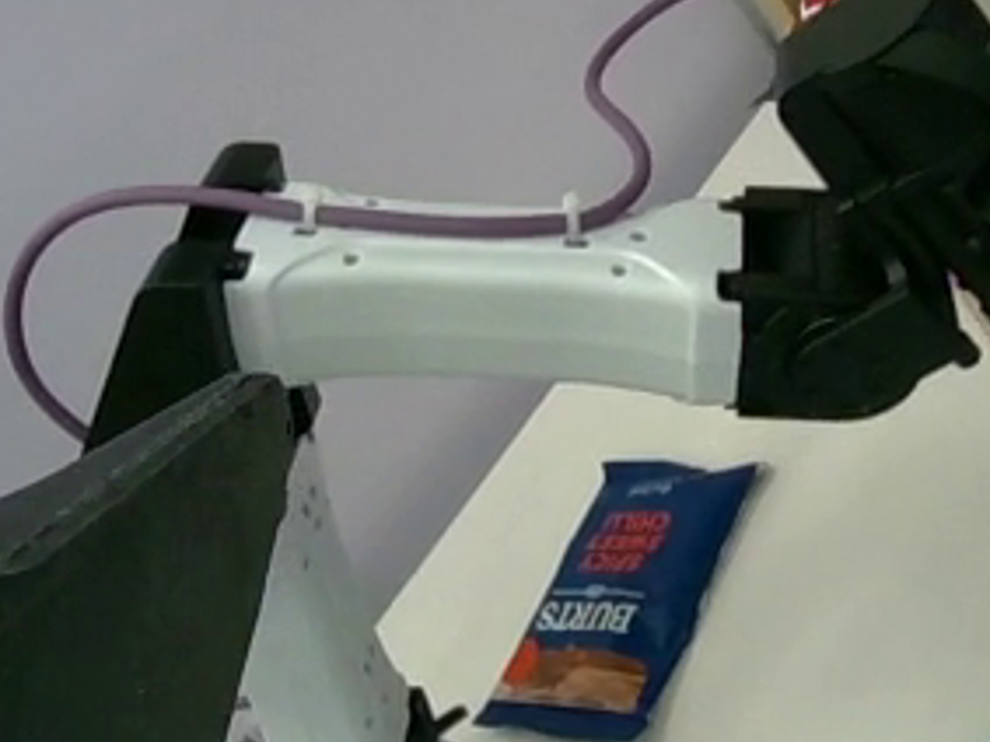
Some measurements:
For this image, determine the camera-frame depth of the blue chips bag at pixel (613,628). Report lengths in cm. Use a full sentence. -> The range from the camera to the blue chips bag at pixel (613,628) is 81.2 cm.
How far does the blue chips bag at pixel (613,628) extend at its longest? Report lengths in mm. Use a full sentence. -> The span of the blue chips bag at pixel (613,628) along its longest direction is 182 mm.
